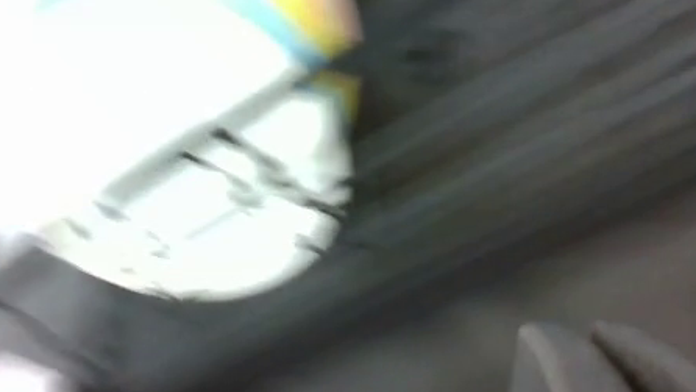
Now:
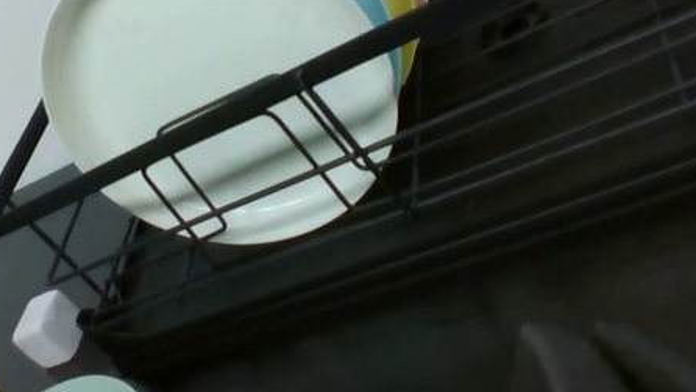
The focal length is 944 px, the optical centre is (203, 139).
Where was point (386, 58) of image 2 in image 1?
[318, 98]
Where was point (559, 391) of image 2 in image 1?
on the gripper
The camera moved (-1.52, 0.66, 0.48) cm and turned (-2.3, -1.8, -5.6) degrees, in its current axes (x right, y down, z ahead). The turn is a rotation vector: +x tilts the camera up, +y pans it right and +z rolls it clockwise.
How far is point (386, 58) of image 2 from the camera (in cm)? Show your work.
Match in image 1: (318, 98)
Lens distortion: small
Corrected for the turn = (318, 98) rotated by (2.3, 1.8, 5.6) degrees = (354, 73)
Shift in x = 354 - 386 = -32 px
Pixels from centre = 354 - 203 = 151 px
Depth = (focal length · move right - pixels from centre · move ahead) / shift = (944 · (-1.52) - 151 · 0.48) / (-32) = (-1434.88 - 72.48) / (-32) = -1507.36 / (-32) = 47.1 cm
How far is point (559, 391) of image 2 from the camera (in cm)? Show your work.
Match in image 1: it moves with the camera, so can't triangulate
Depth ≈ 9.7 cm
